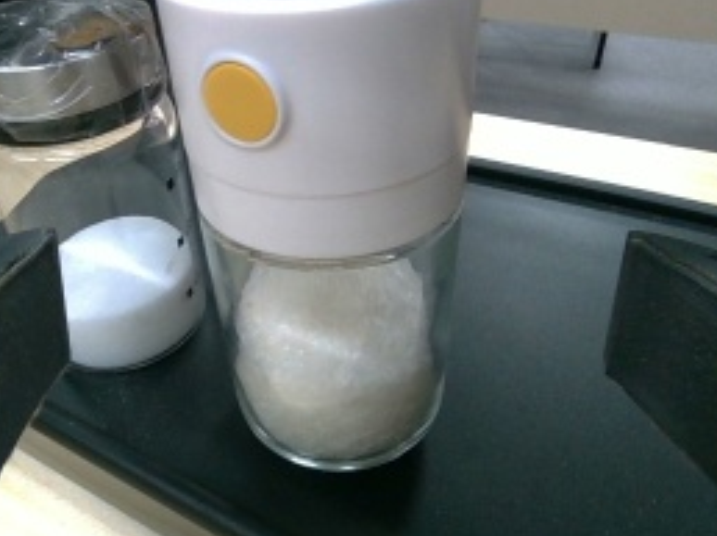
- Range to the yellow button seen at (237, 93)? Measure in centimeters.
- about 9.8 cm
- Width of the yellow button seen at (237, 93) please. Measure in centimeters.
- about 1.4 cm
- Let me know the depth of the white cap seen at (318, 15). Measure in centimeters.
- about 8.9 cm
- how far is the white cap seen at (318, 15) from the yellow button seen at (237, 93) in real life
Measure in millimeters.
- about 18 mm
